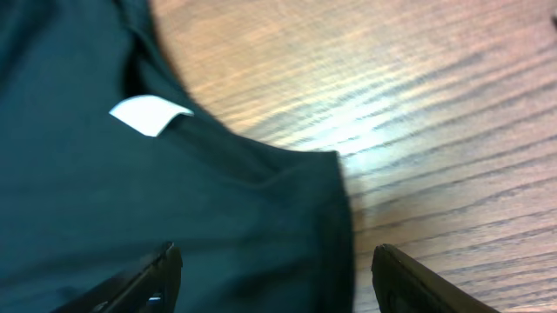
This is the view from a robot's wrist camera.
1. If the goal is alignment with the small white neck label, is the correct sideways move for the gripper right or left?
Left
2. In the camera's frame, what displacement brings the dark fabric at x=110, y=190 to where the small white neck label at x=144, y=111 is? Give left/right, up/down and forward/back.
3.8 centimetres to the right, 4.9 centimetres up, 3.3 centimetres back
